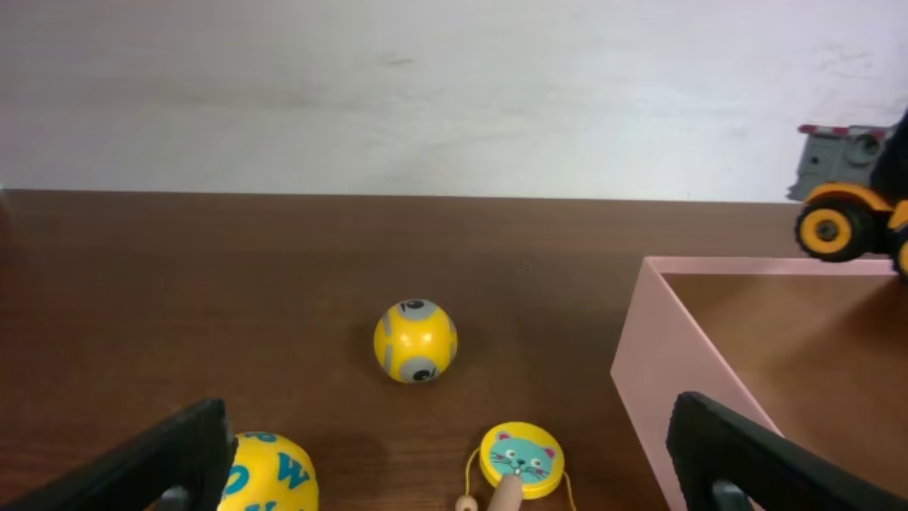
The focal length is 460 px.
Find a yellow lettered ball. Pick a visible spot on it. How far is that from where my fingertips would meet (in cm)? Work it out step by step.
Where the fingertips would meet: pixel (450, 419), depth ≈ 9.5 cm
Yellow lettered ball: pixel (414, 339), depth ≈ 30.5 cm
Forward = object depth − fingertip depth = 30.5 − 9.5 = 21.0 cm
Right of the fingertips ≈ -2.6 cm
Down from the fingertips ≈ 2.1 cm
Distance = √(forward² + right² + down²) = √(21.0² + (-2.6)² + 2.1²) = 21.3 cm
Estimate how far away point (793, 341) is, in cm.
33.3
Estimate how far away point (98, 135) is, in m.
0.560
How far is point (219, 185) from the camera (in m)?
0.601
